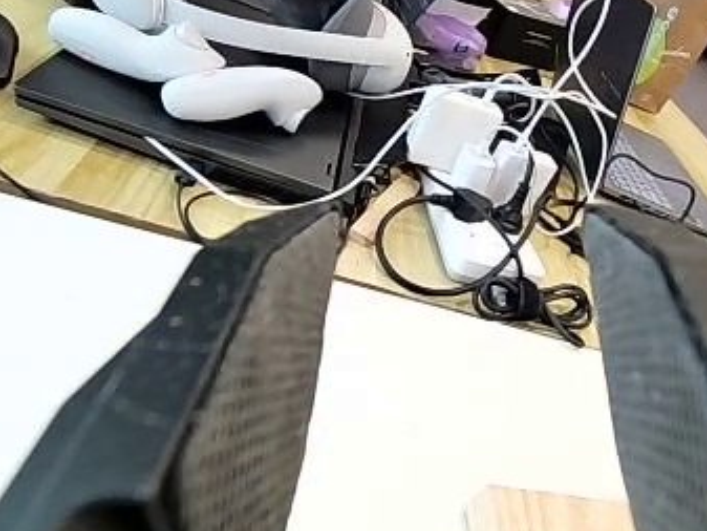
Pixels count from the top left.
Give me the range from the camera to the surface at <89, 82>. ~517 mm
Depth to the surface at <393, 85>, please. ~646 mm
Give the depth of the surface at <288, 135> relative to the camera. ~558 mm
